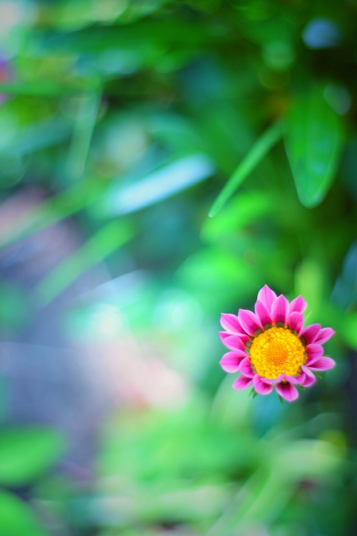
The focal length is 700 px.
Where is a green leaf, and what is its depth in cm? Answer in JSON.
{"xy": [312, 145], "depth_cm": 33.0}
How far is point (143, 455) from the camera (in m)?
0.492
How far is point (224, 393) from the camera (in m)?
0.464
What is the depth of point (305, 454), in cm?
44.8
